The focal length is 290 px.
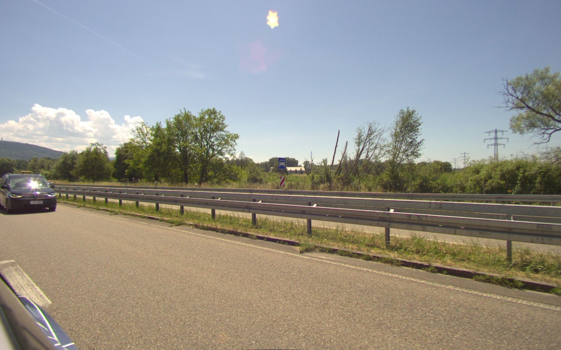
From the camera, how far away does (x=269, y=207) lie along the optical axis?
779 centimetres

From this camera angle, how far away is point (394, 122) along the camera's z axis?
28.7m

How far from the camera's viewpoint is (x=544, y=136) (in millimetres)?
22625

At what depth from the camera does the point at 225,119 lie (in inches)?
1855

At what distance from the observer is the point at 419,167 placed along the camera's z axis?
90.1 ft

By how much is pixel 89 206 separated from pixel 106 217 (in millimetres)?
4837

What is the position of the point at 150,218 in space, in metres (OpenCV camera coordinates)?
(-4.70, 1.60, 10.89)

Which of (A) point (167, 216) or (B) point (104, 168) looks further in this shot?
(B) point (104, 168)

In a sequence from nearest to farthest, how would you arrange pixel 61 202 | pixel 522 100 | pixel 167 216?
pixel 167 216, pixel 61 202, pixel 522 100

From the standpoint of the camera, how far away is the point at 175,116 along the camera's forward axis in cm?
4483

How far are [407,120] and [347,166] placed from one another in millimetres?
6762

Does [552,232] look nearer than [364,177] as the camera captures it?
Yes

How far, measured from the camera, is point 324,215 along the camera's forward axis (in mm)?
6663

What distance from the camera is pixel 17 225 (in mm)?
9698

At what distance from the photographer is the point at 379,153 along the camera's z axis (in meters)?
29.5

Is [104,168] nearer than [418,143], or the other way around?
[418,143]

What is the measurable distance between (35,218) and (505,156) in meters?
37.8

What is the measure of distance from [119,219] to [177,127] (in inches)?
1380

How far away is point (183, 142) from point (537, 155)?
46362 millimetres

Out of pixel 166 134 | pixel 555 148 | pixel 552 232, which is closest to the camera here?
pixel 552 232

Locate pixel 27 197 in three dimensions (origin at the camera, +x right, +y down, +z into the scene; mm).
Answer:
(-12907, 1203, 15156)

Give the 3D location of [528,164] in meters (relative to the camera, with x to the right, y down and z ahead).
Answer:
(18.82, -0.66, 21.77)

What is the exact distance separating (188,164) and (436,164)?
106 ft
